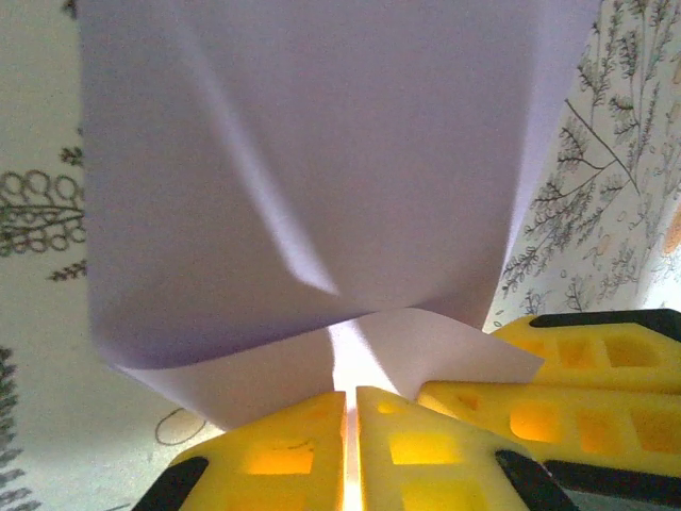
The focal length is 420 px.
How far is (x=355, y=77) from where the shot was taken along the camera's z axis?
0.068 m

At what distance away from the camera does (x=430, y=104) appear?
0.080m

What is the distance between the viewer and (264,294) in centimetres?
7.3

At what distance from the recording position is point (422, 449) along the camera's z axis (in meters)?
0.072

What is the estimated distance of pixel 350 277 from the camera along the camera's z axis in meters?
0.084

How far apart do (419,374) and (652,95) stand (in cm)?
12.2

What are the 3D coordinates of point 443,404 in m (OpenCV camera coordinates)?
(0.024, 0.036, 0.101)

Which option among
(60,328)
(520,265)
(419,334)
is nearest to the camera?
(60,328)

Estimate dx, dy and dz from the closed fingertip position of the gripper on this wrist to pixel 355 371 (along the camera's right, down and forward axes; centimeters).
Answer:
(0.1, -0.8, 0.0)

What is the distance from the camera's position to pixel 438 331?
108 mm

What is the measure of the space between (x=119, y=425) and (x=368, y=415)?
1.64 inches

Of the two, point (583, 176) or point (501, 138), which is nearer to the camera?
point (501, 138)

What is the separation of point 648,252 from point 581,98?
0.430 ft

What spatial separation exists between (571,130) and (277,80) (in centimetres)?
9.1

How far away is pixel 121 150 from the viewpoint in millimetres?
51

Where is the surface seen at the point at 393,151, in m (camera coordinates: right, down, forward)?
(0.009, -0.020, 0.079)

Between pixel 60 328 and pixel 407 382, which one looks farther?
pixel 407 382

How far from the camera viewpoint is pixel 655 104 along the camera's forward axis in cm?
14.1

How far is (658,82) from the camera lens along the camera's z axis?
13.6 cm

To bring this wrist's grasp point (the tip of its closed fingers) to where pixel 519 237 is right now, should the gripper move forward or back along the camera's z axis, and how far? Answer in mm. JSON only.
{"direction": "forward", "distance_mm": 25}

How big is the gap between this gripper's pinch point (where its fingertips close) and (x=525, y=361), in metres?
0.042

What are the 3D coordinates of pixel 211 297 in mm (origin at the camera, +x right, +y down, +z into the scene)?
(-21, 7, 66)

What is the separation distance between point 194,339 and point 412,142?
2.12 inches

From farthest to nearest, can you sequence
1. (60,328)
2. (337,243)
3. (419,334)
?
(419,334) → (337,243) → (60,328)

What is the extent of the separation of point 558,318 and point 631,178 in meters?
0.077

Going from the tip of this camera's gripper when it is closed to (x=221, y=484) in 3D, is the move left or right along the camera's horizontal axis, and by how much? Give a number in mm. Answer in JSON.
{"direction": "left", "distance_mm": 19}

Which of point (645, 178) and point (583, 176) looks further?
point (645, 178)
